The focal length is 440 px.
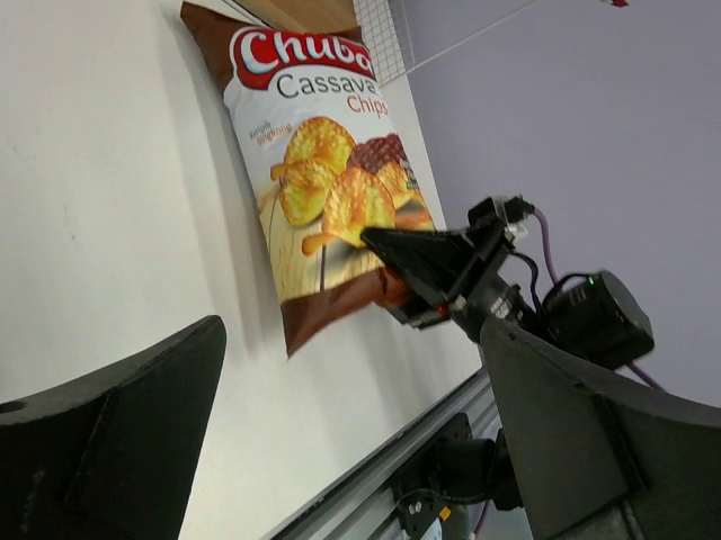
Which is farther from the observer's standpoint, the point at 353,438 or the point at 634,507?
the point at 353,438

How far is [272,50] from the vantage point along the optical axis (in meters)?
0.33

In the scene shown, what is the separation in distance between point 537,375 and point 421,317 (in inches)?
10.37

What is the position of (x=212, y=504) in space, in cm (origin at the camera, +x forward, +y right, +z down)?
(27.5, -9.5, 14.6)

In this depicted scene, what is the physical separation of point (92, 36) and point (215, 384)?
10.65 inches

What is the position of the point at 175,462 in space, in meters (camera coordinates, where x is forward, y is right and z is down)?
(0.109, -0.047, 0.047)

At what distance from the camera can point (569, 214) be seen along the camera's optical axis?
69.6 cm

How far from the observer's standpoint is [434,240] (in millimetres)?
353

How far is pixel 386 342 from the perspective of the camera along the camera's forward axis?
49.2cm

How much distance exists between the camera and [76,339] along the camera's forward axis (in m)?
0.23

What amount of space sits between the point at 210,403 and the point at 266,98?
25.3 centimetres

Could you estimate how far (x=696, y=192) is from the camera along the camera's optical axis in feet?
1.99

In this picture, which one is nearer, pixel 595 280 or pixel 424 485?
pixel 595 280

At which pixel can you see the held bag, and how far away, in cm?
(328, 191), 31.5 cm

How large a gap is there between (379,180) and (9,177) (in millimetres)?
229

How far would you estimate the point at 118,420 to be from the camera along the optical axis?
0.08 metres

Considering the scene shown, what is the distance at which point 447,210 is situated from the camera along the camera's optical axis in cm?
79.6

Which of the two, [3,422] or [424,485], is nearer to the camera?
[3,422]
